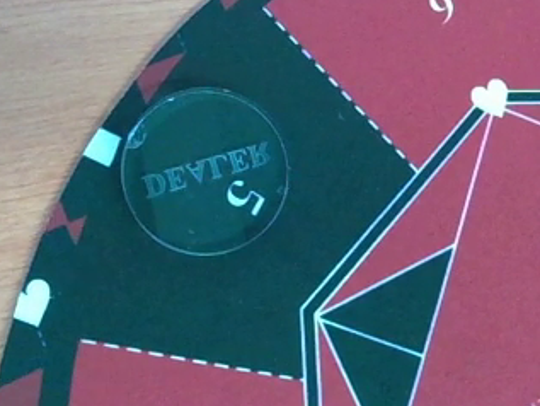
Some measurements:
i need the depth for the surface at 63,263 About 23.4 centimeters.
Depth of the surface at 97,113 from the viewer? About 24.5 centimeters.
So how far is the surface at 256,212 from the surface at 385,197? About 5.0 centimeters.
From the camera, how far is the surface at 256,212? About 24.4 centimeters.
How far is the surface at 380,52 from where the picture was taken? About 26.2 centimeters.
